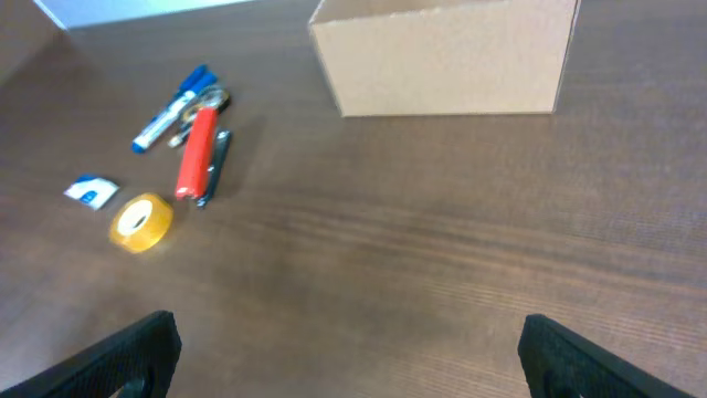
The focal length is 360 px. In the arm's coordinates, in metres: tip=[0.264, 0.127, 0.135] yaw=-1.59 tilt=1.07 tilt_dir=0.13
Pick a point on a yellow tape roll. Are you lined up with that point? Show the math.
Yellow tape roll: at (144, 219)
Spot straight below the gripper: (418, 397)
Offset right in the picture ~ -0.241 m
Offset up in the picture ~ 0.153 m
Picture right, in the arm's axes = (cos(yaw), sin(yaw)) = (cos(-1.59), sin(-1.59)) = (-0.019, -1.000)
Picture up, in the arm's axes = (-sin(yaw), cos(yaw)) = (1.000, -0.019)
Move = offset right * picture right + offset up * picture up = -0.241 * (-0.019, -1.000) + 0.153 * (1.000, -0.019) = (0.158, 0.238) m
New position = tip + move = (0.264, 0.127) + (0.158, 0.238) = (0.422, 0.365) m
Length of the move = sqrt(0.158**2 + 0.238**2) = 0.286 m
Lined up (within 0.02 m)? 0.286 >= 0.02, so no
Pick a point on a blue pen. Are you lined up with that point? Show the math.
Blue pen: at (160, 123)
Spot straight below the gripper: (418, 397)
Offset right in the picture ~ -0.282 m
Offset up in the picture ~ 0.303 m
Picture right, in the arm's axes = (cos(yaw), sin(yaw)) = (cos(-1.59), sin(-1.59)) = (-0.019, -1.000)
Picture up, in the arm's axes = (-sin(yaw), cos(yaw)) = (1.000, -0.019)
Move = offset right * picture right + offset up * picture up = -0.282 * (-0.019, -1.000) + 0.303 * (1.000, -0.019) = (0.308, 0.276) m
New position = tip + move = (0.264, 0.127) + (0.308, 0.276) = (0.572, 0.403) m
Length of the move = sqrt(0.308**2 + 0.276**2) = 0.414 m
Lined up (within 0.02 m)? 0.414 >= 0.02, so no
